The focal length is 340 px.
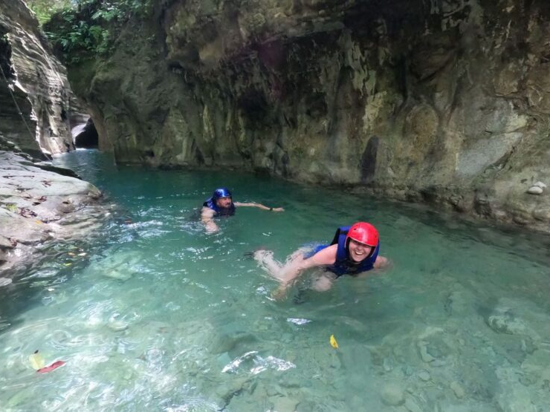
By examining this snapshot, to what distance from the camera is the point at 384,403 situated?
250cm

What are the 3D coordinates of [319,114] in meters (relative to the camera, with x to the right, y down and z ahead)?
(1.31, -2.69, 9.92)

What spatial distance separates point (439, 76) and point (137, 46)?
12.8 m

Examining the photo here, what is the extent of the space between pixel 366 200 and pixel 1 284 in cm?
670

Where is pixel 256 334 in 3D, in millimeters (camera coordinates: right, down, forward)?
(-174, 1261, 3334)

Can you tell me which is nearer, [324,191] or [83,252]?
[83,252]

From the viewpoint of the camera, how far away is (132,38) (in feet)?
48.8

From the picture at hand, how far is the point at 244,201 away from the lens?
8938mm

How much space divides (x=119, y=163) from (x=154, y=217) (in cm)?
1061

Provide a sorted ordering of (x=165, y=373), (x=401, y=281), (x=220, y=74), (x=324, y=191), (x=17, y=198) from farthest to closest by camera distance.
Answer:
1. (x=220, y=74)
2. (x=324, y=191)
3. (x=17, y=198)
4. (x=401, y=281)
5. (x=165, y=373)

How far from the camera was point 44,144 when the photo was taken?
22.1 m

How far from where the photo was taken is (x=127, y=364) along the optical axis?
295 cm

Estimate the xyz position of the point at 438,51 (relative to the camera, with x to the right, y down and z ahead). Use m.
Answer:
(3.34, -3.16, 6.80)

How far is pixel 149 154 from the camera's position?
15723 millimetres

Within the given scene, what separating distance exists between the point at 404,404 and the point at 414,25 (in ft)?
23.6

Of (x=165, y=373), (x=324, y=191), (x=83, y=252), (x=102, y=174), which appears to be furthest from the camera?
(x=102, y=174)

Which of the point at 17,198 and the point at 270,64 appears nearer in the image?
the point at 17,198

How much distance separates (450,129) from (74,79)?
17.0 m

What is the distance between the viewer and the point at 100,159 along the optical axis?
20307 mm

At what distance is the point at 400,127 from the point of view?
25.6ft

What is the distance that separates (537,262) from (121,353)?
5.13 m

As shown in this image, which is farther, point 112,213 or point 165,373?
point 112,213

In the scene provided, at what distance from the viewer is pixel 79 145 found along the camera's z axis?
3151cm
